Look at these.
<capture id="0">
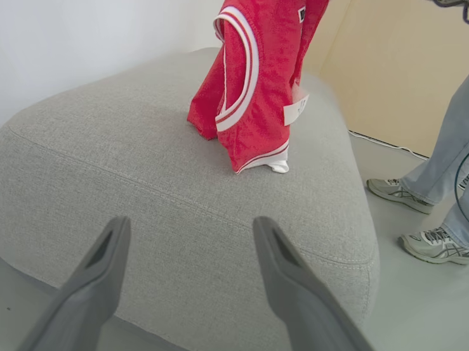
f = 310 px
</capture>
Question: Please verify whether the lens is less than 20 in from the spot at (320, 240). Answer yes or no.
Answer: yes

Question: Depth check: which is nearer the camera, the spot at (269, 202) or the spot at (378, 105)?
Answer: the spot at (269, 202)

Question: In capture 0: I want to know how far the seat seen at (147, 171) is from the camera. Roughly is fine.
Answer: 14 in

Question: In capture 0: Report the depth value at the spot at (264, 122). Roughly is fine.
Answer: 14 in

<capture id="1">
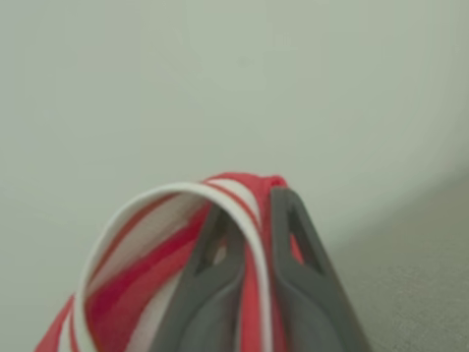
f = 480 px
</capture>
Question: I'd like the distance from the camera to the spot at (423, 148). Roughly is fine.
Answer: 34 in

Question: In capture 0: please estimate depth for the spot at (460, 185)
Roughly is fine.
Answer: 42 in

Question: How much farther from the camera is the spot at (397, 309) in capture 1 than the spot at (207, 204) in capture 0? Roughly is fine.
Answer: 7 in

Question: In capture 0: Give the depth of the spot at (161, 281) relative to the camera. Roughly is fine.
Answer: 14 in

